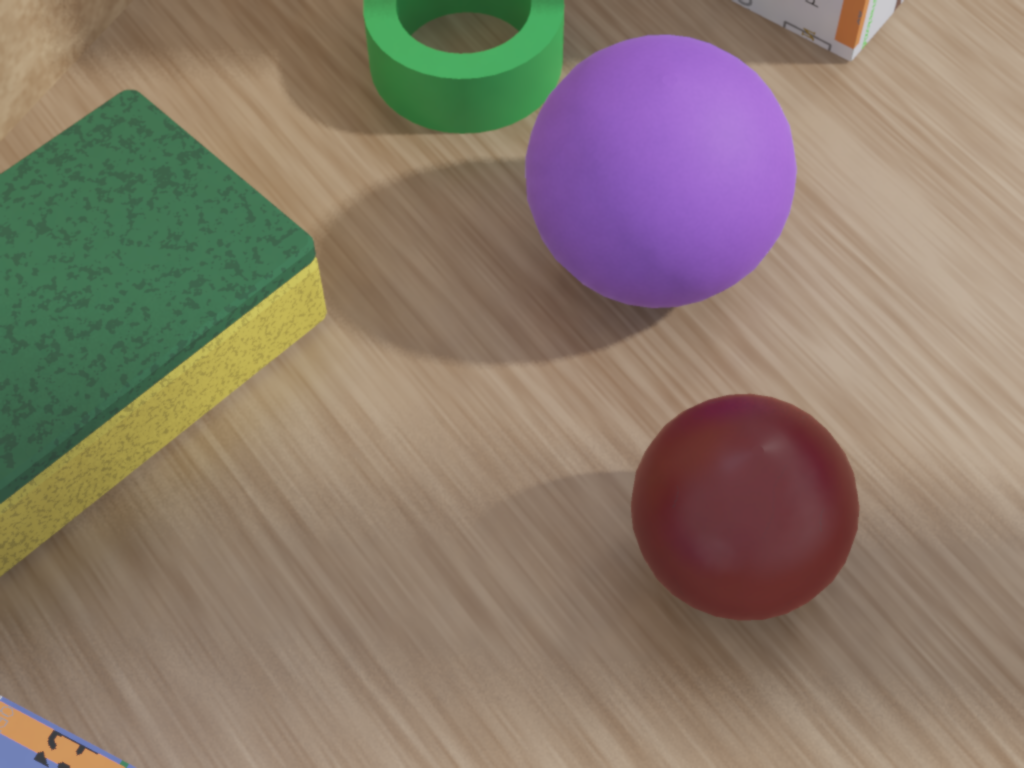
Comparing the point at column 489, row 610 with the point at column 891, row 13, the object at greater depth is the point at column 891, row 13.
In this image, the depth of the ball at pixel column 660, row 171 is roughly twelve inches.
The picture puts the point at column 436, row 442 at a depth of thirteen inches.
